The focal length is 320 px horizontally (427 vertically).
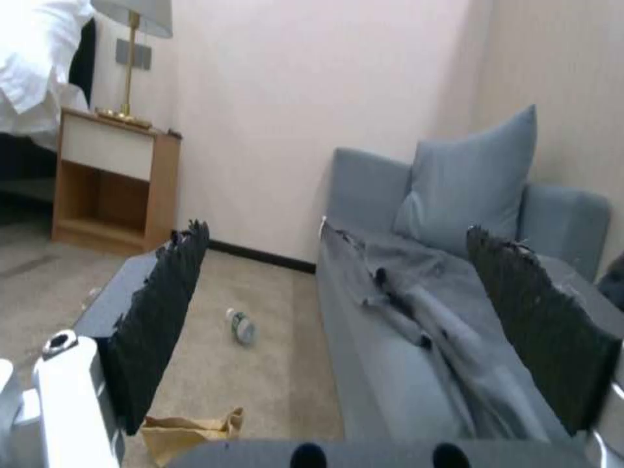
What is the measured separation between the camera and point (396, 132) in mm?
1826

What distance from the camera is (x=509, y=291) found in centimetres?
9.8

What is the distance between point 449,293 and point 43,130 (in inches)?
59.43

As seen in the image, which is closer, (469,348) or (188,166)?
(469,348)

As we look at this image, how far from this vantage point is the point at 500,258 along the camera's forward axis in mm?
101

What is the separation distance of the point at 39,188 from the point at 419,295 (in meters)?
2.02

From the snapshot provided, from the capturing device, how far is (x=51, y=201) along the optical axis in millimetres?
1678

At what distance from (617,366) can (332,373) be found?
980mm

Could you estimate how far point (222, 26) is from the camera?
1.70 m

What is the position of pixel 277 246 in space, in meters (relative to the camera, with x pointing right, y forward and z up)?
(-0.206, 1.853, -0.046)

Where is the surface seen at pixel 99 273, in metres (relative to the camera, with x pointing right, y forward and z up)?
(-0.820, 1.202, -0.109)

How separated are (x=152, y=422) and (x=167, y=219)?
1.19 meters

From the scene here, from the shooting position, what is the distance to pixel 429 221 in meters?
1.41

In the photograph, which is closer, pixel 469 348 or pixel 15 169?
pixel 469 348

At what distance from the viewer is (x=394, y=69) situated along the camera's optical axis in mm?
1787

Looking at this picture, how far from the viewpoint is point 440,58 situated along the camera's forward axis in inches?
70.78

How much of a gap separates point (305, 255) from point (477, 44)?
1.35m

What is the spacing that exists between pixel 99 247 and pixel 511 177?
1.72 meters

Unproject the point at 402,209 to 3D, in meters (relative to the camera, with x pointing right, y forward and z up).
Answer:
(0.466, 1.637, 0.101)

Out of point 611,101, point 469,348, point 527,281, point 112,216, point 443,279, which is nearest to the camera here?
point 527,281

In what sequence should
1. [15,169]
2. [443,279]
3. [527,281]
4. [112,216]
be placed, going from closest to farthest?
[527,281] → [443,279] → [15,169] → [112,216]

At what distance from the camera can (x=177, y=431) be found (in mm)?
581

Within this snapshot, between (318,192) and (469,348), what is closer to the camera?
(469,348)
